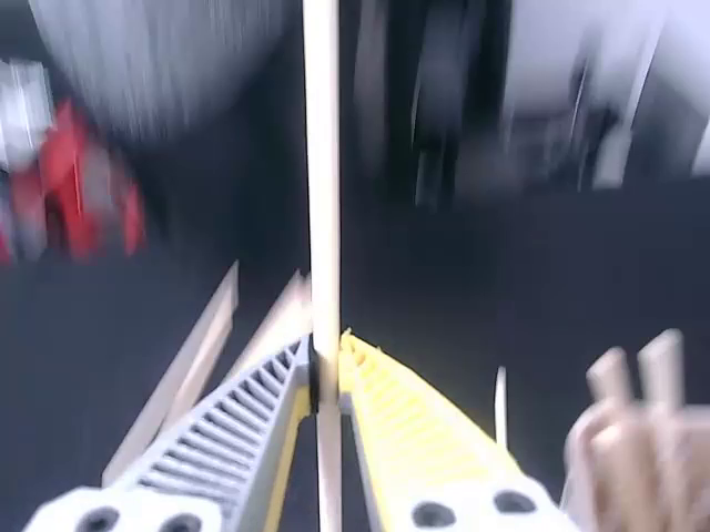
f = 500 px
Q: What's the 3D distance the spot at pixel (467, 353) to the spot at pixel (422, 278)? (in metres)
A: 0.116
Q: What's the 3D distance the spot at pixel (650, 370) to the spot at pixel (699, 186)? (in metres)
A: 0.278
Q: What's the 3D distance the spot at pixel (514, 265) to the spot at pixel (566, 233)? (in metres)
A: 0.074
